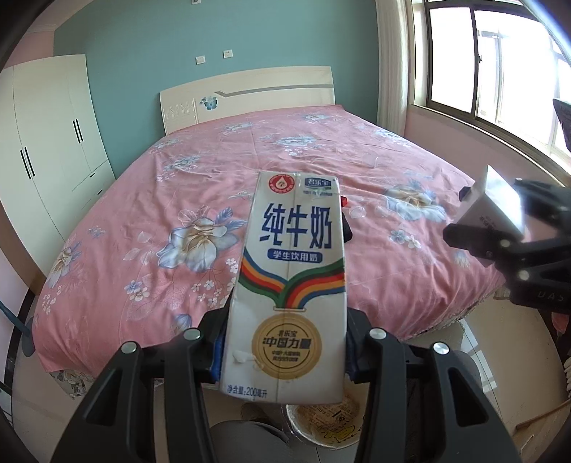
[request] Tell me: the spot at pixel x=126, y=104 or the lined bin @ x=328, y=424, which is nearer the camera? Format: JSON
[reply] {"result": "lined bin @ x=328, y=424"}
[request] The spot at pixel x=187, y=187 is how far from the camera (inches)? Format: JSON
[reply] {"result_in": 29.9}
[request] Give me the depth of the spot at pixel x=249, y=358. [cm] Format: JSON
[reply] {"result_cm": 7.3}
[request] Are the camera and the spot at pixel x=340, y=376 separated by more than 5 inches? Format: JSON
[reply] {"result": false}
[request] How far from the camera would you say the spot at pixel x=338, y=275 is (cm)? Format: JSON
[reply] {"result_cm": 9.3}
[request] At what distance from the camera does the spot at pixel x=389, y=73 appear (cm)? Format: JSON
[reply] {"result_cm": 158.8}
